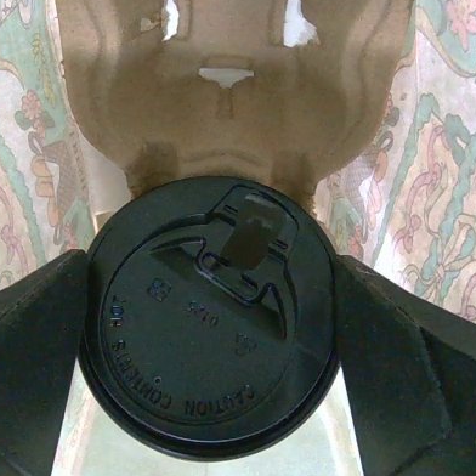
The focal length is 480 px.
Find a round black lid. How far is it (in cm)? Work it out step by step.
Pixel: (208, 353)
Edges: (208, 177), (208, 459)
Size in the image = 459 - 177 = 282 px
Actual size ~ 7.3 cm
Depth = focal length * actual size / size in the image = 480 * 7.3 / 282 = 12.4 cm
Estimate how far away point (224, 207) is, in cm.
13.4
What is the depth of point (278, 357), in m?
0.124
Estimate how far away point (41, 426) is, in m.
0.107
